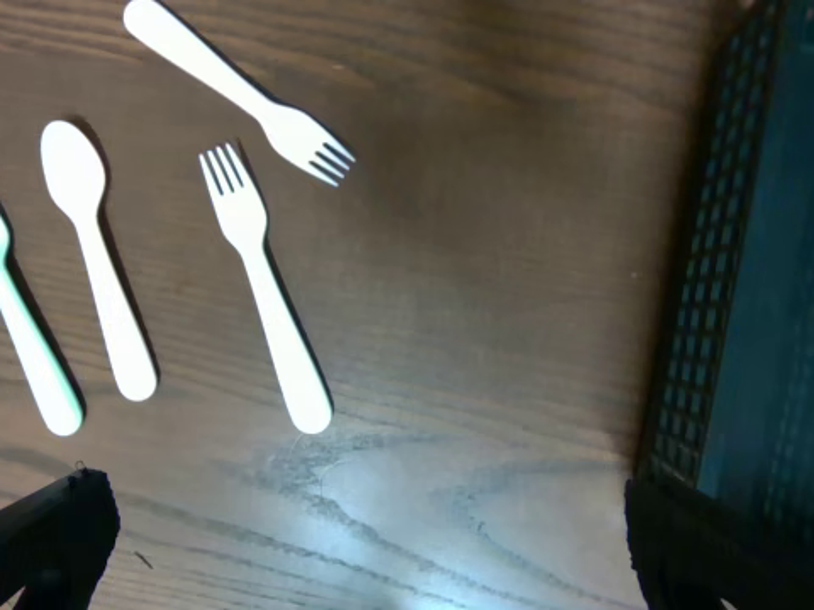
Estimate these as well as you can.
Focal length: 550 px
<question>To aim at the white spoon at pixel 75,171, where should the TCP go, across and up or down, in centimeters?</question>
<answer>16.3 to the left, 0.4 up</answer>
<question>How far in the gripper's pointing direction does the white spoon at pixel 75,171 lie beyond the fingertips, in centimeters?</question>
<answer>24.1</answer>
<question>What lateral correction lines the TCP up with the black basket at pixel 772,432, in centimeters?</question>
<answer>20.9 to the right</answer>
<question>Quick check: fingertips to the black basket at pixel 772,432, along the approach axis, how far, in centimeters?</question>
<answer>15.0</answer>
